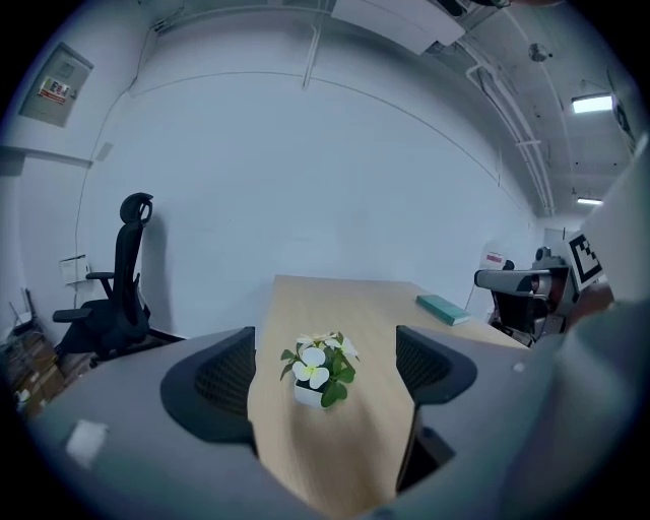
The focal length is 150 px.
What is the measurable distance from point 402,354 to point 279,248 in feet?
2.81

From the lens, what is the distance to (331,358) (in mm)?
199

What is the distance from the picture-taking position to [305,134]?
2.455 feet

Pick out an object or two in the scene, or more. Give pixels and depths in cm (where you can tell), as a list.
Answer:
- office chair (117,295)
- potted plant (322,368): 18.5 cm

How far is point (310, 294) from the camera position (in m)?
0.68

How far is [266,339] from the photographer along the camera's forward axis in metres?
0.35

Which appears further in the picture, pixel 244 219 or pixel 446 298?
pixel 446 298

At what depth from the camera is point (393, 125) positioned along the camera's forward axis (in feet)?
2.75

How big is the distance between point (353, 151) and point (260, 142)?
0.56 metres

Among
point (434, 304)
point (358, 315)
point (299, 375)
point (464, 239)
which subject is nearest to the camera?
point (299, 375)

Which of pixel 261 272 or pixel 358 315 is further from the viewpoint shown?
pixel 261 272

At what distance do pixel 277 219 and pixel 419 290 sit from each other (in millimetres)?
997

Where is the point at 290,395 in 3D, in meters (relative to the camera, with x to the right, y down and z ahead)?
(-0.065, 0.252, 0.220)

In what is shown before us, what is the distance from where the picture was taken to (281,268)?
88.9 cm

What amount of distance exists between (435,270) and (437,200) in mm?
595

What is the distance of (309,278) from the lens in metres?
0.87

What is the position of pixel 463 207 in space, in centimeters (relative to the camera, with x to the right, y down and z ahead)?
(130.0, -47.7, 112.8)

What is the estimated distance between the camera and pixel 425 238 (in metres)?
1.08
